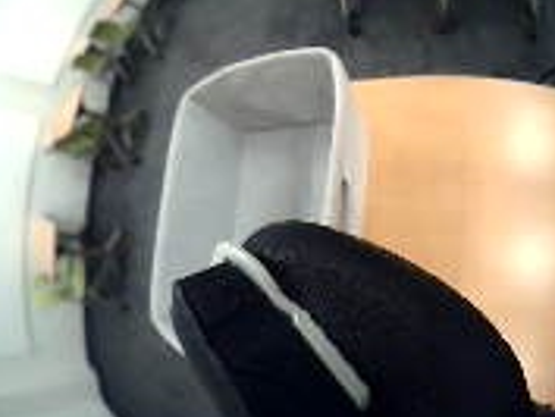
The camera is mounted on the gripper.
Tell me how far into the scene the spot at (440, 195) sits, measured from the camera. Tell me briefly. The depth at the spot at (440, 195) is 29.9 cm.
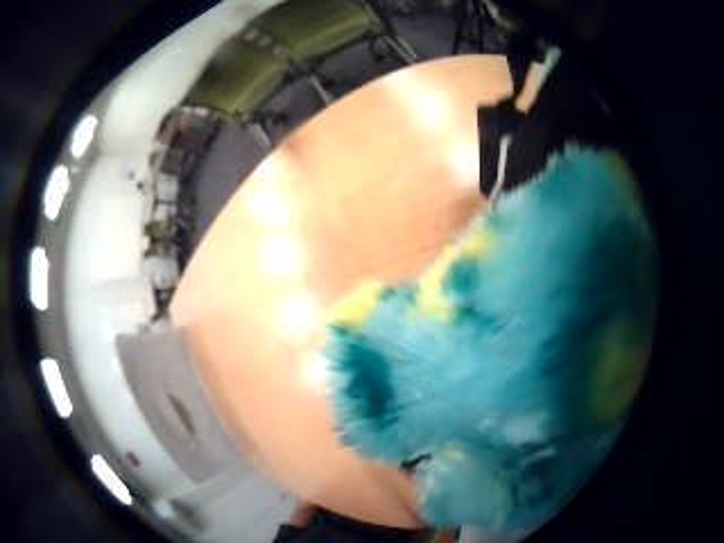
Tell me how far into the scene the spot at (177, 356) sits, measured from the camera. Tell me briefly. The depth at the spot at (177, 356) is 23.4 cm.
